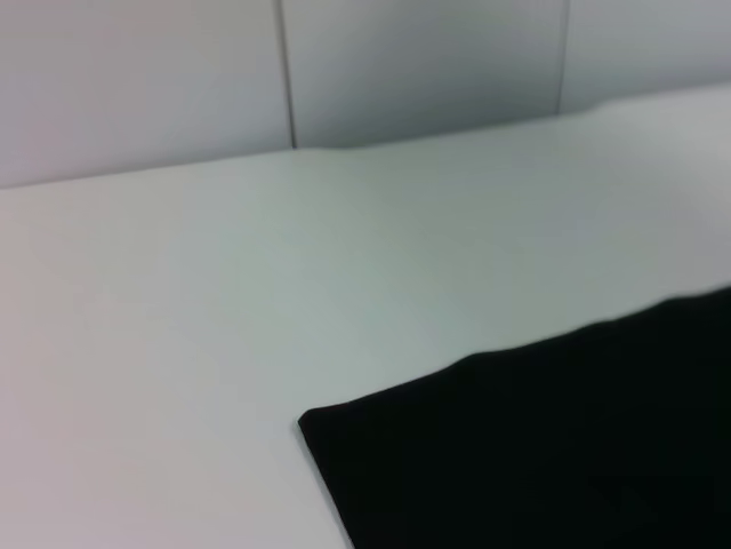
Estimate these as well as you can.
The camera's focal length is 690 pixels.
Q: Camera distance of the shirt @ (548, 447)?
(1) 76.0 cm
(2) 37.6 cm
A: (2) 37.6 cm
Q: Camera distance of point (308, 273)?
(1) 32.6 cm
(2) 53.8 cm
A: (2) 53.8 cm
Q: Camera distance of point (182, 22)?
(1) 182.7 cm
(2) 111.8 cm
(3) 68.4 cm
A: (3) 68.4 cm
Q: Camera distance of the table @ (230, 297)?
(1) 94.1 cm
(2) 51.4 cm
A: (2) 51.4 cm
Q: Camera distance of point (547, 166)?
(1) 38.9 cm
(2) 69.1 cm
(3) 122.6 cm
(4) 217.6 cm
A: (2) 69.1 cm
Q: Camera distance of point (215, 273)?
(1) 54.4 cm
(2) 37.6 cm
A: (1) 54.4 cm
